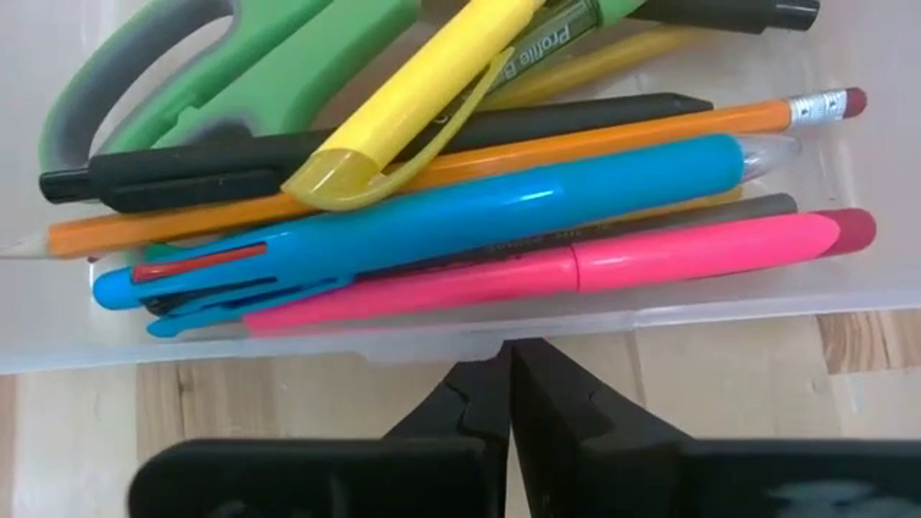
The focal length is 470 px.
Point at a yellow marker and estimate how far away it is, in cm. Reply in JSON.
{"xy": [337, 182], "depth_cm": 8.4}
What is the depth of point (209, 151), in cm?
8.9
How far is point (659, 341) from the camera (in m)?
0.116
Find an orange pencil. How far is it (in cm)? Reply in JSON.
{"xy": [112, 232], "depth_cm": 9.5}
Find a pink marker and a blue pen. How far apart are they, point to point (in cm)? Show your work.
Pink marker: pixel (695, 252), depth ≈ 9.7 cm
Blue pen: pixel (292, 259), depth ≈ 9.0 cm
Gap in the image plane ≈ 8.1 cm
Depth gap = 9.7 - 9.0 = 0.7 cm
Total distance = √(gap in the image plane² + depth gap²) = √(8.1² + 0.7²) = 8.1 cm
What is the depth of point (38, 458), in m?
0.127
